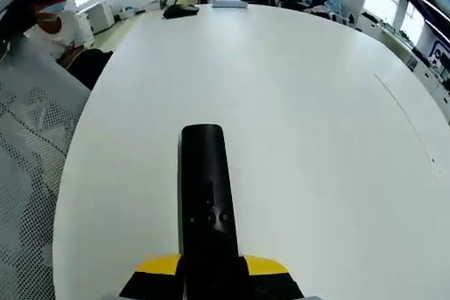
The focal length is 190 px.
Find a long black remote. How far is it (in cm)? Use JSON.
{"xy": [210, 251], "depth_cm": 11.1}
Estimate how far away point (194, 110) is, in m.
0.190
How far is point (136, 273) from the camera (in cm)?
7.9
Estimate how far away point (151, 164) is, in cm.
16.2
